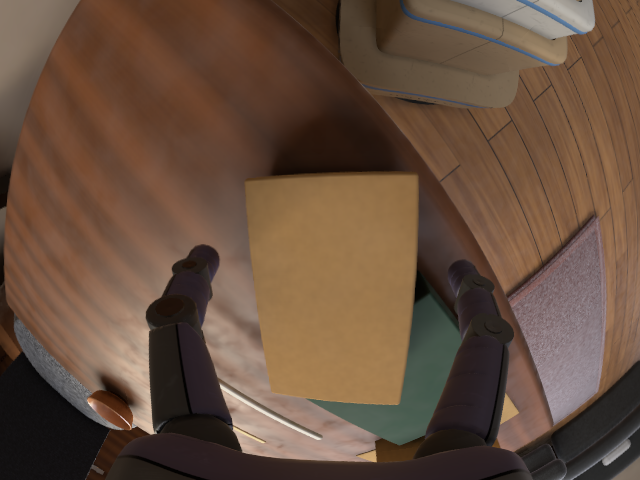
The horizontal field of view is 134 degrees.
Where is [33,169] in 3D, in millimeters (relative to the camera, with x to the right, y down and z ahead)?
(-268, -66, 148)

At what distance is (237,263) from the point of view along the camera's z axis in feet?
0.58

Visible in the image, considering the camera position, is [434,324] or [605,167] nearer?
[434,324]

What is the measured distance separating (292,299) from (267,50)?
13.4 centimetres

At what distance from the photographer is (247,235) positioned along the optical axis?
168mm

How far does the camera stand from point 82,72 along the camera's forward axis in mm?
119

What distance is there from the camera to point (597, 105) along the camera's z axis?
0.65m

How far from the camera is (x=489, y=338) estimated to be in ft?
0.24

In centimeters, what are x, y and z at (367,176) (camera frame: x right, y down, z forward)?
(2.0, -2.7, 11.3)

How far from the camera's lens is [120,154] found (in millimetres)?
146

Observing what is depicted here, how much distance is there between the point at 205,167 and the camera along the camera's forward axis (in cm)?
15.0

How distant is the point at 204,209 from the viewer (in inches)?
6.36

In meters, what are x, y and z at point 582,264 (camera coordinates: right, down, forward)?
(1.341, 0.125, 0.934)

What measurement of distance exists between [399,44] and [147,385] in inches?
28.27

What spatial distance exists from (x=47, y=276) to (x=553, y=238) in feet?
5.05

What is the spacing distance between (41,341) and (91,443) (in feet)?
1.11

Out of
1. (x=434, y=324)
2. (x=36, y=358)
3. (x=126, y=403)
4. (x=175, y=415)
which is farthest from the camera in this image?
(x=36, y=358)

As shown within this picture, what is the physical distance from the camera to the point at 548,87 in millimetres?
665

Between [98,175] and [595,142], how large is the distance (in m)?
1.56

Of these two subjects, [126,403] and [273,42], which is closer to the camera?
[273,42]

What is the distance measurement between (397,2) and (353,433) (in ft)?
2.05

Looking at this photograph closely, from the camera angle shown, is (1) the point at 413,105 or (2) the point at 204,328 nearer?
(2) the point at 204,328

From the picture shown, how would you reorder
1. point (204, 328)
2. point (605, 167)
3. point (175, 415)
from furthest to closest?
point (605, 167) > point (204, 328) > point (175, 415)
